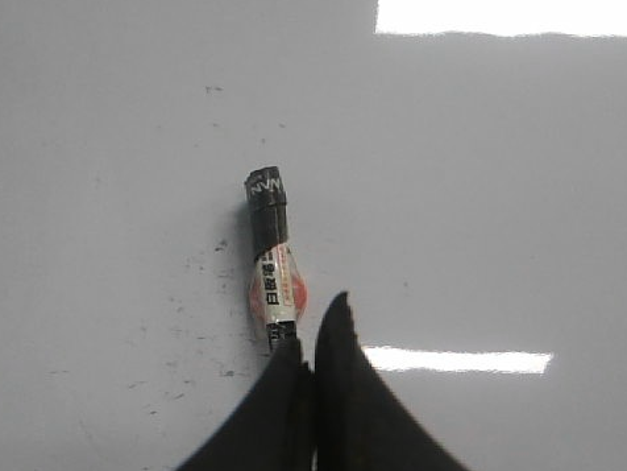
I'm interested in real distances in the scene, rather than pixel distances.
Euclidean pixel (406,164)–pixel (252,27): 12.1cm
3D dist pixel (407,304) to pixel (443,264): 3.0cm
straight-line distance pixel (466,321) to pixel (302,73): 16.8cm
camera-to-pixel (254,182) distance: 33.0cm
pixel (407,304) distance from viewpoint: 34.6cm
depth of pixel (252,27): 37.9cm
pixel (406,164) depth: 36.4cm
